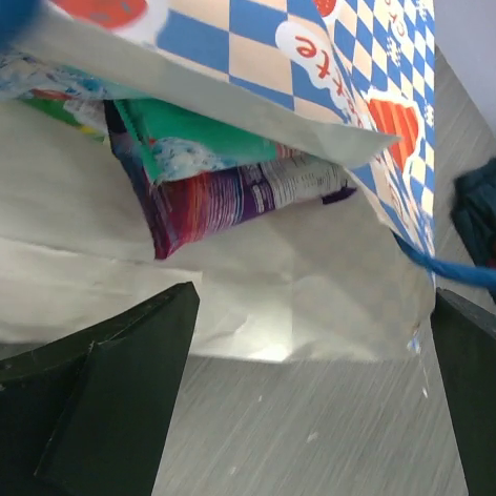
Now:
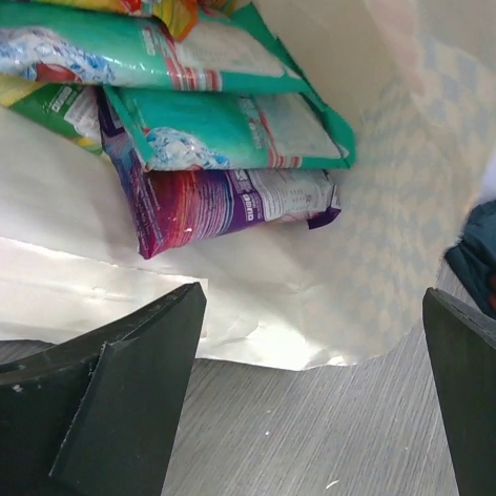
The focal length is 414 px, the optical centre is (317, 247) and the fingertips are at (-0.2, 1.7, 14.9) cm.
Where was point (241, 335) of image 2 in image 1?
[229, 329]
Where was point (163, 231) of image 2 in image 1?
[176, 231]
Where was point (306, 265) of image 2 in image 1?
[302, 253]
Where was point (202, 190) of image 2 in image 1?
[212, 187]
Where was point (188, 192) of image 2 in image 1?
[199, 190]
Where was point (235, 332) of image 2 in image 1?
[224, 326]
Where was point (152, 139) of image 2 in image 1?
[159, 151]
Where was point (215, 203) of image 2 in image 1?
[226, 198]
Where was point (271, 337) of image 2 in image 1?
[260, 330]
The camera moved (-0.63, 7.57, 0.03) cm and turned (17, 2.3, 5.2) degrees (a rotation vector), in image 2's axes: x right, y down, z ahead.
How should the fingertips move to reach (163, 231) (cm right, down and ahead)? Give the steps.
In image 1: (176, 231)
Lens distortion: small
Without the rotation = (176, 231) rotated by (-17, -2.3, -5.2) degrees = (156, 371)
Disparity in y = 371 − 231 = 140 px
Pixels from centre = 371 − 247 = 124 px
Depth = (focal length × move down − pixels from centre × move ahead) / disparity = (414 × 7.57 − 124 × 0.03) / 140 = (3133.98 − 3.72) / 140 = 3130.26 / 140 = 22.4 cm
Right of the camera = (x − centre x) × depth / focal length = (163 − 317) × 22.4 / 414 = -8.3 cm
Down from the camera = (y − centre y) × depth / focal length = (231 − 247) × 22.4 / 414 = -0.9 cm
From the fingertips = (right, down, depth) − fingertips = (-8.3, -0.9, 22.4) − (-0.2, 1.7, 14.9) = (-8.1, -2.6, 7.5) cm
Would the fingertips close on that exact spot? no
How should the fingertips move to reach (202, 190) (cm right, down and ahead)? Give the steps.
In image 1: (212, 187)
Lens distortion: small
Without the rotation = (212, 187) rotated by (-17, -2.3, -5.2) degrees = (194, 321)
Disparity in y = 321 − 190 = 131 px
Pixels from centre = 321 − 247 = 74 px
Depth = (focal length × move down − pixels from centre × move ahead) / disparity = (414 × 7.57 − 74 × 0.03) / 131 = (3133.98 − 2.22) / 131 = 3131.76 / 131 = 23.9 cm
Right of the camera = (x − centre x) × depth / focal length = (202 − 317) × 23.9 / 414 = -6.6 cm
Down from the camera = (y − centre y) × depth / focal length = (190 − 247) × 23.9 / 414 = -3.3 cm
From the fingertips = (right, down, depth) − fingertips = (-6.6, -3.3, 23.9) − (-0.2, 1.7, 14.9) = (-6.4, -5.0, 9.0) cm
Would the fingertips close on that exact spot? no
